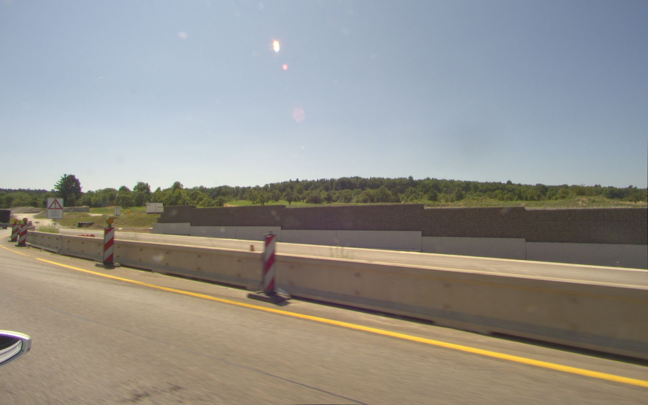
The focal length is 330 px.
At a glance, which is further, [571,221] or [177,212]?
[177,212]

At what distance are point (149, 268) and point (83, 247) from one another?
17.4ft

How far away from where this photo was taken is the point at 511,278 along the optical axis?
18.4 meters

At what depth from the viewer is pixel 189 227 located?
190 feet

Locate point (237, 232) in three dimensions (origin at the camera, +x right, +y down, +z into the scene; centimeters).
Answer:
(-1362, 357, 5193)

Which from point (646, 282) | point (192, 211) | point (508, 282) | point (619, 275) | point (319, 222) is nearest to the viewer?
point (508, 282)

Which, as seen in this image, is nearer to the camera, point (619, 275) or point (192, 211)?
point (619, 275)

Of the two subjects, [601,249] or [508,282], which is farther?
[601,249]

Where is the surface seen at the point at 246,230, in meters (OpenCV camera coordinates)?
(-12.02, 3.14, 51.00)

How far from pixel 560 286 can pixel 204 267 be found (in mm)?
16722

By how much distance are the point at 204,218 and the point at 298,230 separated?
791 inches

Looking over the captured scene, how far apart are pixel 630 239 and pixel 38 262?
39.6m

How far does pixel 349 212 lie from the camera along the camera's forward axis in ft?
138

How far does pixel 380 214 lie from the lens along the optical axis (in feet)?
131

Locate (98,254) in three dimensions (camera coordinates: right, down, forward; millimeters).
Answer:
(-8050, 1585, 11817)

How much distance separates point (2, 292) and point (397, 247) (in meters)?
35.4

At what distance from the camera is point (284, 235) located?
4716 centimetres

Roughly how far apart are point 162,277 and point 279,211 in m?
39.4

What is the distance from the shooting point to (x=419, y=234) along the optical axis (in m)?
37.3

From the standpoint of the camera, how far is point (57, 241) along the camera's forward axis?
14647 mm

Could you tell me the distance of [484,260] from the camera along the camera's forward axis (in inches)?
1140

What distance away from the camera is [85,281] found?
7.74m

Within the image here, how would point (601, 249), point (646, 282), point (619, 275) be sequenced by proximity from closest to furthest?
point (646, 282) < point (619, 275) < point (601, 249)
